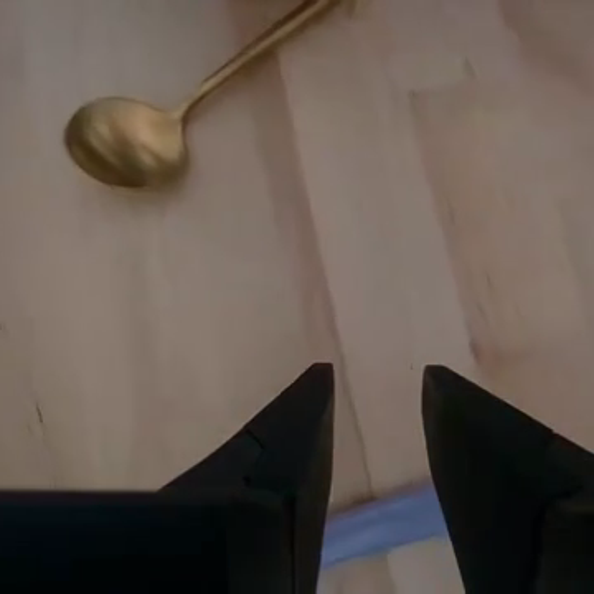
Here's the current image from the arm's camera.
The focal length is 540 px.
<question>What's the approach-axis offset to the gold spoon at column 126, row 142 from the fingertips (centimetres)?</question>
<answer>9.3 cm.</answer>
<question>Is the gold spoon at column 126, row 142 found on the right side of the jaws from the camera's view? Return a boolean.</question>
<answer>False</answer>
